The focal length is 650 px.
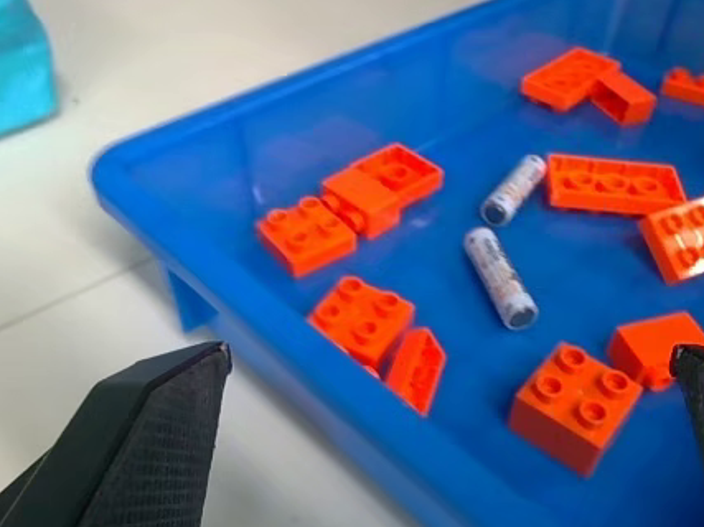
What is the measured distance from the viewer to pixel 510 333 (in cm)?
23.9

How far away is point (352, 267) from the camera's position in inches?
10.33

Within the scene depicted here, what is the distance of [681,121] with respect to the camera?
14.00 inches

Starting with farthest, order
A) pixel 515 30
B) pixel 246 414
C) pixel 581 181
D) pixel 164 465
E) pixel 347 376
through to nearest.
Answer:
pixel 515 30 → pixel 581 181 → pixel 246 414 → pixel 347 376 → pixel 164 465

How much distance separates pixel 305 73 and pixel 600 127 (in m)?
0.174

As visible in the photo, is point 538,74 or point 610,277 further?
point 538,74

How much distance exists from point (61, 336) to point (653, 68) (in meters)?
0.360

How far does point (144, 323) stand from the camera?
24.6 cm

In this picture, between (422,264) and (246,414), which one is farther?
(422,264)

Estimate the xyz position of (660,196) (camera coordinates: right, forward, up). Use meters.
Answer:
(0.140, 0.290, 0.030)

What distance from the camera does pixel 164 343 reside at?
23.9cm

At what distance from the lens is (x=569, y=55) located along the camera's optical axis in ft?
1.248

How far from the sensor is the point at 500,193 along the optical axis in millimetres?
279

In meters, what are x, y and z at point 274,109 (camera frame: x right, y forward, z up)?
(-0.029, 0.254, 0.058)

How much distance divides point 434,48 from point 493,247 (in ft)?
0.335

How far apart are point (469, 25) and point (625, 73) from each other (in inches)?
5.64

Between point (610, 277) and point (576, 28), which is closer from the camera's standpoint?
point (610, 277)

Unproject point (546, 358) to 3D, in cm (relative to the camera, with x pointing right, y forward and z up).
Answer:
(7.1, 23.0, -3.5)

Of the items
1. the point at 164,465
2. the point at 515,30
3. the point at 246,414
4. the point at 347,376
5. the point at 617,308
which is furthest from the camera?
the point at 515,30

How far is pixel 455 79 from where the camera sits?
0.320 metres

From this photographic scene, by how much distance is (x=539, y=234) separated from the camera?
280mm

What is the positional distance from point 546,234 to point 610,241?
0.092 feet

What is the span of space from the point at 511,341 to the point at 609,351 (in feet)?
0.116
